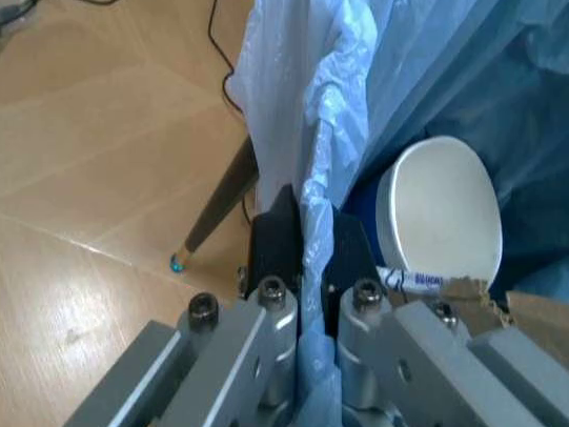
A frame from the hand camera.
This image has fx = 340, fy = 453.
Question: The spot at pixel (162, 183) — depth? Answer in cm.
Answer: around 77.6 cm

Question: At what distance from the camera does the spot at pixel (90, 92) appear? Answer in cm.
Answer: around 75.6 cm

Question: From where this photo was taken, how far away is the spot at pixel (65, 291)? Answer in cm.
Answer: around 64.0 cm

Question: What's the camera's distance to the spot at pixel (151, 134)? Answer in cm.
Answer: around 79.4 cm

Question: Which is more close to camera, the spot at pixel (24, 145) or the spot at pixel (105, 89)?
Answer: the spot at pixel (24, 145)

Question: How far does the camera sit from the spot at pixel (141, 288)? Answer in cm.
Answer: around 70.1 cm

Question: The spot at pixel (162, 183) to the spot at pixel (105, 89), how far? Answer in cm.
Answer: around 21.3 cm

